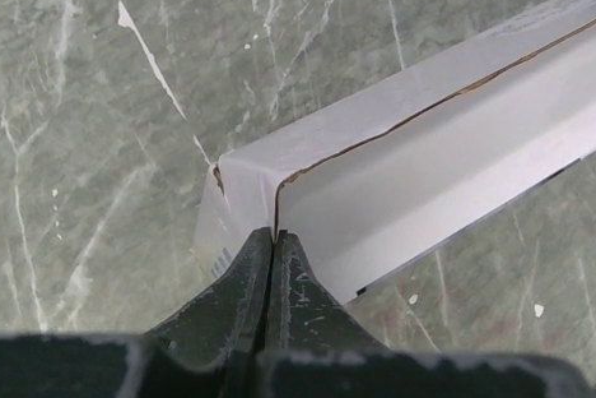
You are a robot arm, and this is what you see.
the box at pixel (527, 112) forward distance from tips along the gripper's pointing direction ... 72 millimetres.
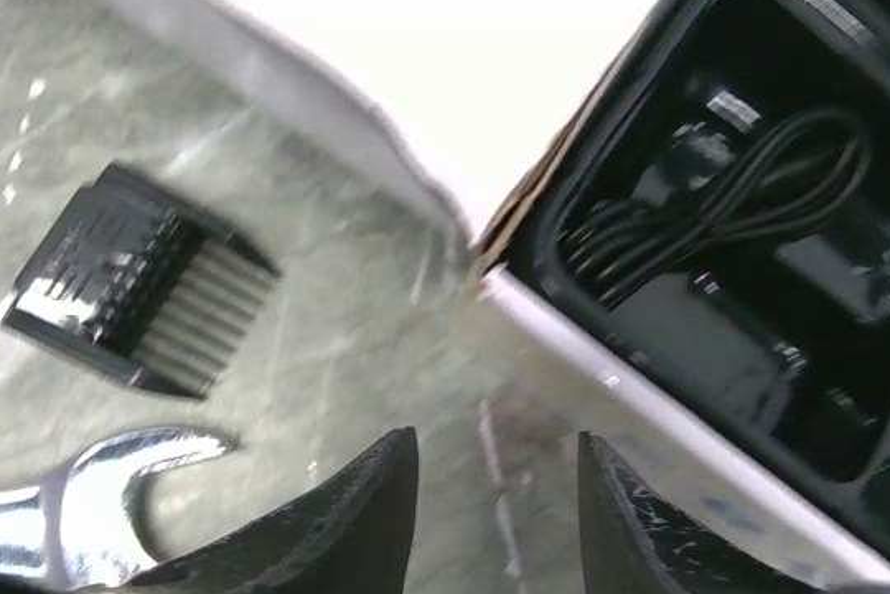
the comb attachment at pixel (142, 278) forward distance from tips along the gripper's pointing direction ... 48 millimetres.
